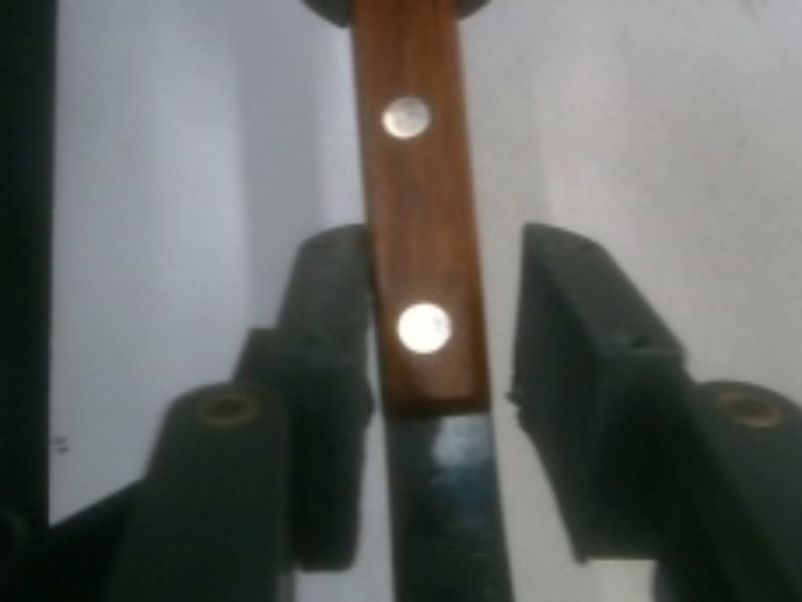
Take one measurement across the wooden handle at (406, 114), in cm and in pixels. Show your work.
Real size ≈ 1.3 cm
Endpoints: (362, 118), (464, 109)
Size in pixels = sqrt((464 - 362)^2 + (118 - 109)^2) = 102 px
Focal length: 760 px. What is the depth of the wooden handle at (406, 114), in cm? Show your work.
Depth = focal length * real size / size in pixels = 760 * 1.3 / 102 = 9.7 cm
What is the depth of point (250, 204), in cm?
15.1
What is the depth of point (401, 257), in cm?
8.1
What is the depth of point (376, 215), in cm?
8.4
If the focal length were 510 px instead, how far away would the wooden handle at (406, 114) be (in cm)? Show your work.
Depth = focal length * real size / size in pixels = 510 * 1.3 / 102 = 6.5 cm
